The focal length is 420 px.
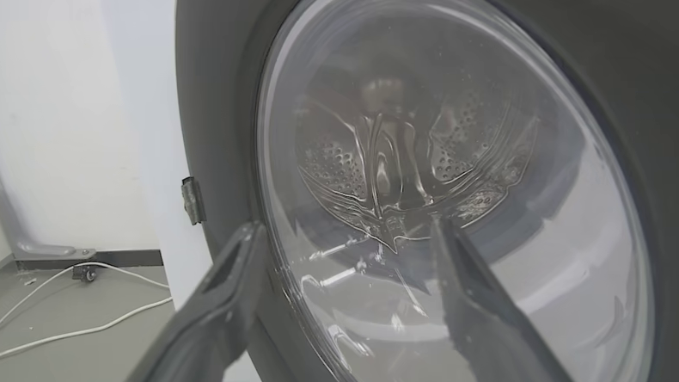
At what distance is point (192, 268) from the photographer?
488mm

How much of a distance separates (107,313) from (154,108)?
77.3 cm

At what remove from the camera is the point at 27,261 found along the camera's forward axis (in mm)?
1148

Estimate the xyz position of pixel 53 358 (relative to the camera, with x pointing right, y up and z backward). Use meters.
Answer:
(-0.592, -0.347, -0.870)

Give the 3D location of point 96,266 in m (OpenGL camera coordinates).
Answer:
(-0.662, -0.206, -1.165)

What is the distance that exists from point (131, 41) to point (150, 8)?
0.036 m

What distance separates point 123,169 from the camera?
1070mm

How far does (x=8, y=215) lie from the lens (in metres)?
1.110

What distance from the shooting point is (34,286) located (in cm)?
112.1

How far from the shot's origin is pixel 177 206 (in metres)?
0.459

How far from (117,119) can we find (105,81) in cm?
8.7

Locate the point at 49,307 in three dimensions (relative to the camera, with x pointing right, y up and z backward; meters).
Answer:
(-0.708, -0.285, -1.034)

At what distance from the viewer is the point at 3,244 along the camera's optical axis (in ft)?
3.657

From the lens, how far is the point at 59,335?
940 millimetres

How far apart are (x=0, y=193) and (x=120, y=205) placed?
30.2cm

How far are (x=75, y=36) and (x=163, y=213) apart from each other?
72.0 centimetres

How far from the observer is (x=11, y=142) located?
3.443 feet
